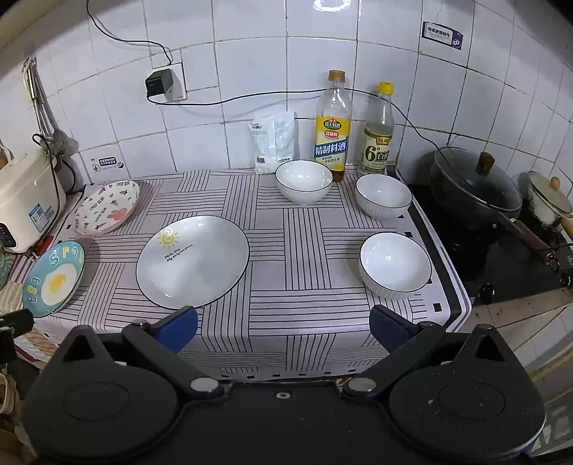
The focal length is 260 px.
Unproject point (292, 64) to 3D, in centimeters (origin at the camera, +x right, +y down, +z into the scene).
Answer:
(2.3, -38.7, 47.3)

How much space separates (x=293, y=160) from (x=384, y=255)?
32.6cm

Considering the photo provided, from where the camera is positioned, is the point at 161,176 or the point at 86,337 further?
the point at 161,176

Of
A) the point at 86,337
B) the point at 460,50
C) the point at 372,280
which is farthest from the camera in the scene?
the point at 460,50

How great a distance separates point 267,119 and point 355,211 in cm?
28.4

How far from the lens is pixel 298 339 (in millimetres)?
379

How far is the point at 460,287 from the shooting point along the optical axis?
403 mm

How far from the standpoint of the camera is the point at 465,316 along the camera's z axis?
1.257ft

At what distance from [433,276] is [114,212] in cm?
70.1

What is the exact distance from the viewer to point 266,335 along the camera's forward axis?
1.209ft

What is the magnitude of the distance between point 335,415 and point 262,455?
18 mm

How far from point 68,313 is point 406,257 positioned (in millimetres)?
621

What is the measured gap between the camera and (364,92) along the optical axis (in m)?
0.521

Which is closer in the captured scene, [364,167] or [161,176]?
[364,167]

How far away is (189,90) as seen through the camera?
50.3 centimetres

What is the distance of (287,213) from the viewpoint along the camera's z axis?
53.8cm

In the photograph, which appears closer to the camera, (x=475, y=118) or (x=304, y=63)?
(x=304, y=63)

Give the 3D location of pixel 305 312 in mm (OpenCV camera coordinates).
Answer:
(35, 100, 389)

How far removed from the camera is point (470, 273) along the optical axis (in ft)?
1.627

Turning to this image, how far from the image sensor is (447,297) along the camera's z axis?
391mm

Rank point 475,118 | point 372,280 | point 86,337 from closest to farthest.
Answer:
point 86,337 → point 372,280 → point 475,118

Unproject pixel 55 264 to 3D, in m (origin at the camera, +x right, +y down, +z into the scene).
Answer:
(-0.516, 0.043, 0.444)

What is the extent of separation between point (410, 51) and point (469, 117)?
26.5 cm
